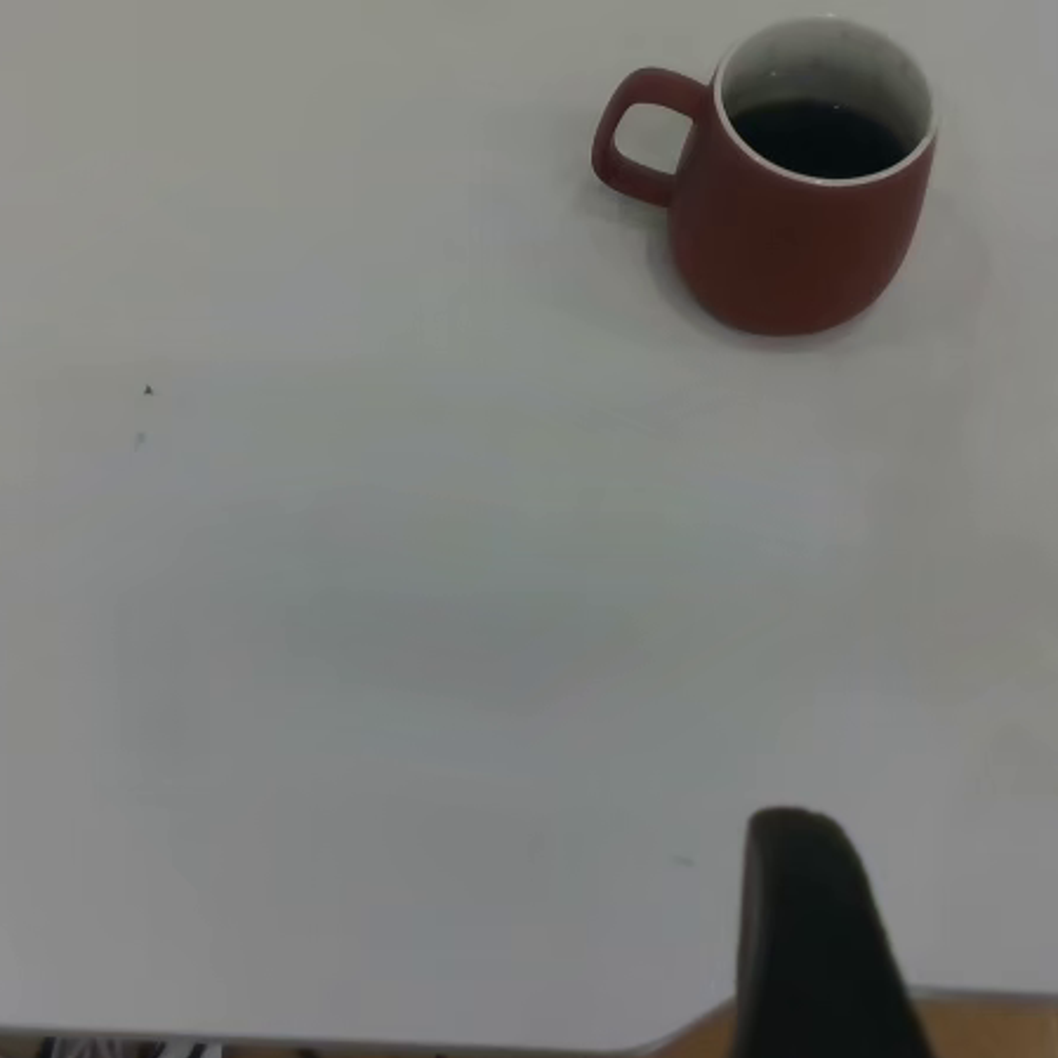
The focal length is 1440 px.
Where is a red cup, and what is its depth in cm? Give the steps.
Pixel: (795, 225)
Opposite edges: (735, 50), (826, 328)
Size in the image = √((826 − 735)² + (328 − 50)²) = 293 px
True size ≈ 10.6 cm
Distance = focal length × true size ÷ size in the image = 1440 × 10.6 ÷ 293 = 52.1 cm
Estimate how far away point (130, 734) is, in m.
0.492
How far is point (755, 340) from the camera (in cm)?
57.1
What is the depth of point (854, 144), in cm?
52.9
